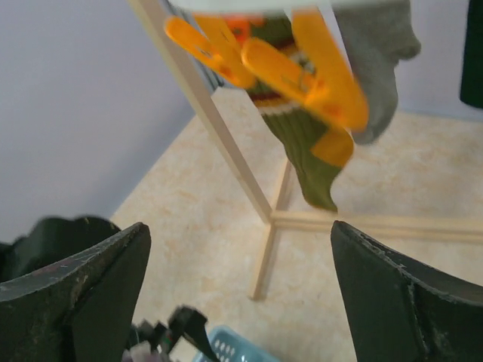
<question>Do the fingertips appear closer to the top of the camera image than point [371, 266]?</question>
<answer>yes</answer>
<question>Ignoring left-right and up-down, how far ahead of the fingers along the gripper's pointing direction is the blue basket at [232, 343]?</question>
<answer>1.4 inches</answer>
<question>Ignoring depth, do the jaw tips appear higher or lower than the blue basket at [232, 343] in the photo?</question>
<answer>higher</answer>
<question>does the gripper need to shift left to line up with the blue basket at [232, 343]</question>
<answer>yes</answer>
